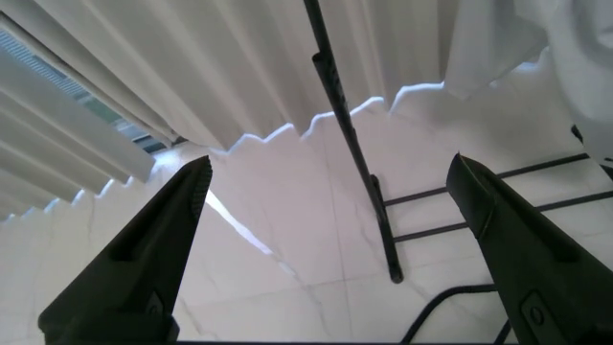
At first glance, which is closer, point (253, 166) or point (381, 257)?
point (381, 257)

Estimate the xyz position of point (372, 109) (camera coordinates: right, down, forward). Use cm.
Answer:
(30.3, -28.6, 138.3)

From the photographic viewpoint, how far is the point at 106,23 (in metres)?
1.014

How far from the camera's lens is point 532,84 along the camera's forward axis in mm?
1177

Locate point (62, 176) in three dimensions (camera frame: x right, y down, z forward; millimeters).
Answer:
(-1231, 15, 1564)

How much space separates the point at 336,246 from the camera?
110.1 centimetres

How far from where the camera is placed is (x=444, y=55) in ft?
3.927

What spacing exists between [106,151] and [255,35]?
92.7 cm

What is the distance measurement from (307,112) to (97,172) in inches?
46.92

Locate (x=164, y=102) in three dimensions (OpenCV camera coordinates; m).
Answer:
(-0.609, -0.313, 1.346)

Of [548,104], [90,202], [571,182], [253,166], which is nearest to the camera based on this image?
[571,182]

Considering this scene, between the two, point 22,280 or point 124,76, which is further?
point 22,280

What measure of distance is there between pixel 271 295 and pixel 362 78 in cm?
93.1

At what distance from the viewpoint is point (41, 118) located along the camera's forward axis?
1320 millimetres

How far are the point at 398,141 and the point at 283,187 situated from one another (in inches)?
19.99

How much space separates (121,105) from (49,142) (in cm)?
46.1

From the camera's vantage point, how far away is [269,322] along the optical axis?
1.036 m

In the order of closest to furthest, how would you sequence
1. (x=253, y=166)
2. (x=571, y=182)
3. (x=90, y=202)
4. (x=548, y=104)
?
(x=571, y=182), (x=548, y=104), (x=253, y=166), (x=90, y=202)

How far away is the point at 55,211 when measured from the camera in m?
1.751

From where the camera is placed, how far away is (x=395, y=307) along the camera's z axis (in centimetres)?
93.9

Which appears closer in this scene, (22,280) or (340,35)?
(340,35)

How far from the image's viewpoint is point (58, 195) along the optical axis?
1682mm

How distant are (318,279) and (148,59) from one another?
1.000 meters
